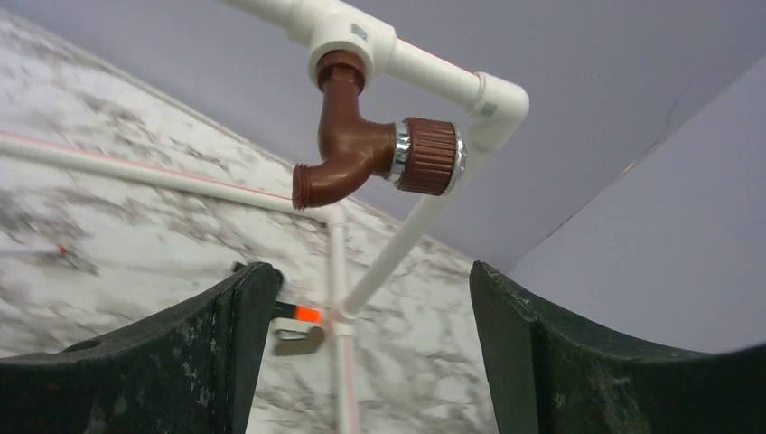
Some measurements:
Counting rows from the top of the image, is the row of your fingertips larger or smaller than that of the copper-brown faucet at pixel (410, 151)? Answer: larger
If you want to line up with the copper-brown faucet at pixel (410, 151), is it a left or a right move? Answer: right
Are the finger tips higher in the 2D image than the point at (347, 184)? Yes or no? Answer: no
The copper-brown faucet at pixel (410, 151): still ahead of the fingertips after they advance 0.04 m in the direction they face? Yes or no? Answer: yes
